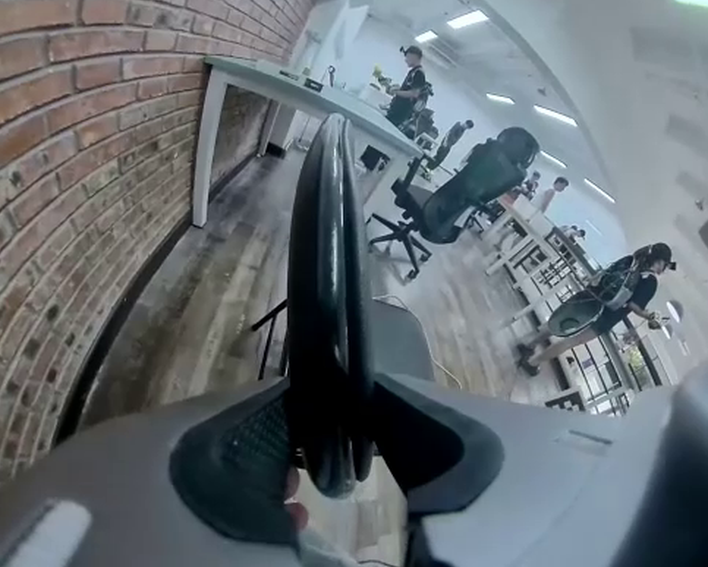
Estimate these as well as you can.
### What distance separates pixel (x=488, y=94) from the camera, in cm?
approximately 350.3 centimeters

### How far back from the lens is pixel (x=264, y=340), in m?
approximately 0.794 meters

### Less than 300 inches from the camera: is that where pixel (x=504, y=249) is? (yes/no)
yes

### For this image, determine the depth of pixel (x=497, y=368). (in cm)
approximately 145.7 centimeters

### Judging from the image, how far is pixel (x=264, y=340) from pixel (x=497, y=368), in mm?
approximately 1606 millimeters

